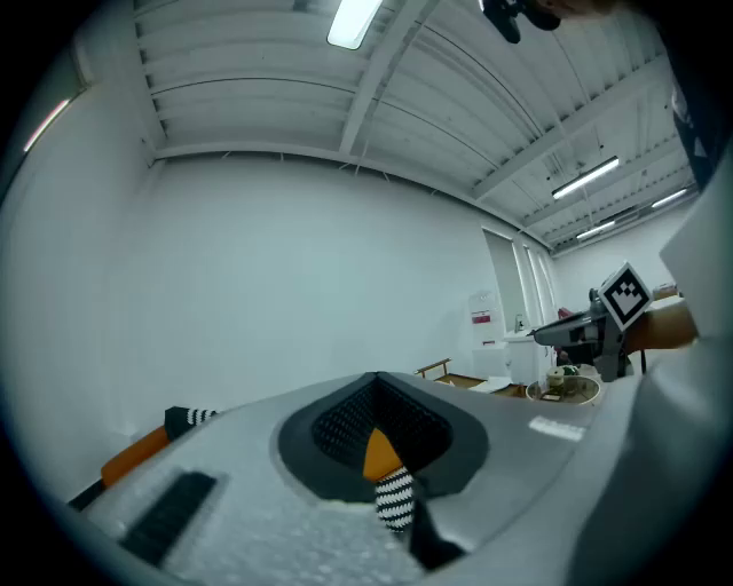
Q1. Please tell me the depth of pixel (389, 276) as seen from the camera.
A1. Pixel (389, 276) sits about 56.9 in away.

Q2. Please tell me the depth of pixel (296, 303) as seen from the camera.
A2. Pixel (296, 303) sits about 43.9 in away.

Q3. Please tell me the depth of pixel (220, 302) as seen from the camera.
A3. Pixel (220, 302) sits about 36.2 in away.

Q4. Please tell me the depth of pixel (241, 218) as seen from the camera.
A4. Pixel (241, 218) sits about 42.5 in away.

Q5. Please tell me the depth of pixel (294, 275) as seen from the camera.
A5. Pixel (294, 275) sits about 45.5 in away.

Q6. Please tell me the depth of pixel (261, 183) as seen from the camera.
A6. Pixel (261, 183) sits about 47.0 in away.

